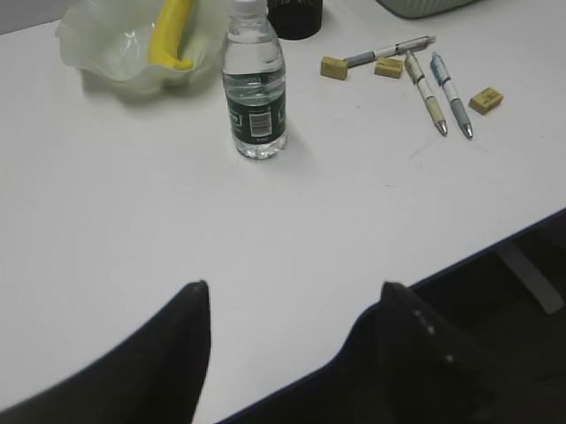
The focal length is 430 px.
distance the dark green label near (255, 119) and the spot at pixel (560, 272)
1.122m

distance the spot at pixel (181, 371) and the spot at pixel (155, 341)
0.013m

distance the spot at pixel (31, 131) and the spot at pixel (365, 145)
0.373m

